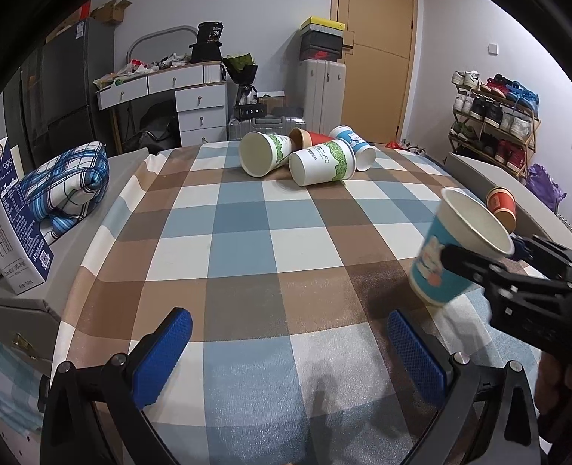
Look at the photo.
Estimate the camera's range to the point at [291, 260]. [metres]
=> Its depth is about 0.22 metres.
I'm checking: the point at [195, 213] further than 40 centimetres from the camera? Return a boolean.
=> False
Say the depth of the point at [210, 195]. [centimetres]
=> 31 centimetres from the camera.
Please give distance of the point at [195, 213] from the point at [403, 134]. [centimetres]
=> ~256 centimetres
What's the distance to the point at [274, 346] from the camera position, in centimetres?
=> Looks like 15 centimetres.
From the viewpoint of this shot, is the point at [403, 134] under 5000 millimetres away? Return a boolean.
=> True
